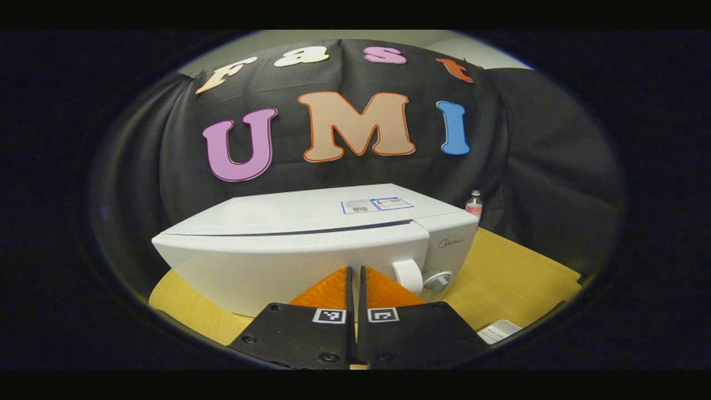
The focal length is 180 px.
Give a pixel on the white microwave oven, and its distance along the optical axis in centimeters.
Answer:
(311,244), 13.3 centimeters

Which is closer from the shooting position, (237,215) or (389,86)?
(237,215)

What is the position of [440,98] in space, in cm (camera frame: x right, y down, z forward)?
(31.5, -45.2, 49.7)

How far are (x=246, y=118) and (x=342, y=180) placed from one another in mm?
423

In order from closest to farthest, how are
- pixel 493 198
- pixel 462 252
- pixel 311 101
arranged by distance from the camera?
pixel 462 252 < pixel 311 101 < pixel 493 198

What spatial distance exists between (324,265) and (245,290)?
0.10 m

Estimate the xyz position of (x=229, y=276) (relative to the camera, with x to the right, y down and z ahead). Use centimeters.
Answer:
(-12.9, 8.3, 13.0)

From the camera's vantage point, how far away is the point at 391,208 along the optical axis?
0.21 metres

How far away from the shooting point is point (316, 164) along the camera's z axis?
539 mm

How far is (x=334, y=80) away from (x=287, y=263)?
2.018 feet

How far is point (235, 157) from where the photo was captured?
479 mm

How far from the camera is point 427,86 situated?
0.49 meters

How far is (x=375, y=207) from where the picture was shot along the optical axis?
0.718ft

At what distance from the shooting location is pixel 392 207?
216 mm

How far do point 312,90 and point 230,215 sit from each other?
50.8 centimetres

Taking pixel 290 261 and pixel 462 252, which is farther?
pixel 462 252

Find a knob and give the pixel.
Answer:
[437, 281]

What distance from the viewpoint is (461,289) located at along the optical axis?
29.1cm

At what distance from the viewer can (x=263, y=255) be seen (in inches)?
4.92
